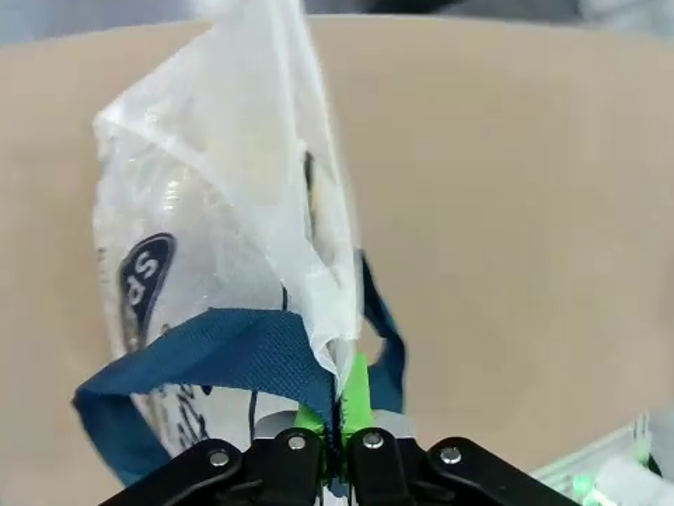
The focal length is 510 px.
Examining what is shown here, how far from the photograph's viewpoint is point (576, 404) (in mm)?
647

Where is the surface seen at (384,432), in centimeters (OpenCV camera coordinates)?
(1.0, 3.9, 10.6)

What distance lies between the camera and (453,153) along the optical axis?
0.560m

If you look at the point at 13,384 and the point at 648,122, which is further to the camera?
the point at 648,122

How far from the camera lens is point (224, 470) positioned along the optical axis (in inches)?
3.69

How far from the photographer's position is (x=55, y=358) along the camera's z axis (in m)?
0.453

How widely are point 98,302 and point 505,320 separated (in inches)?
18.11

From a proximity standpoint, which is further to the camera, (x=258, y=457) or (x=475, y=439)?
(x=475, y=439)

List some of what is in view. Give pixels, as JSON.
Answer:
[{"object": "shopping bag", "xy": [223, 230]}, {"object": "blue strap", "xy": [209, 356]}]

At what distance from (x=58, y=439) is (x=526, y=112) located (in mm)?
657

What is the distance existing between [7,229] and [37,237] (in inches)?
1.33

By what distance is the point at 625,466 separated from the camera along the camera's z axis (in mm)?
826

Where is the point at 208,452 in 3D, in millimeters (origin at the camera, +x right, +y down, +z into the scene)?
(-27, 41, 98)

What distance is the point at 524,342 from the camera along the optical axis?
1.997 ft

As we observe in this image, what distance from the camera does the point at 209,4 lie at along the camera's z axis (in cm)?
131.2

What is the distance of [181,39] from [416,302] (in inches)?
14.79

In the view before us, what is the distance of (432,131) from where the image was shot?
551 mm
